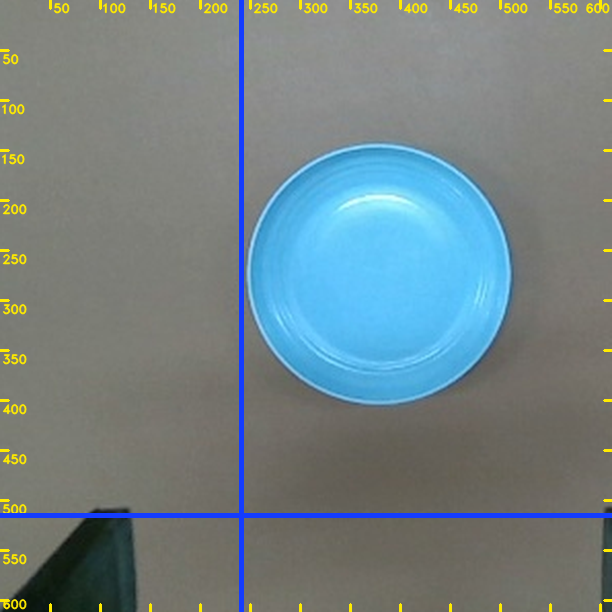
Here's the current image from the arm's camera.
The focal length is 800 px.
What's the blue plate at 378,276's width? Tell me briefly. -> Roughly 197 millimeters.
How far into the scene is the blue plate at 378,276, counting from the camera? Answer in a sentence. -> It's 616 millimeters away.
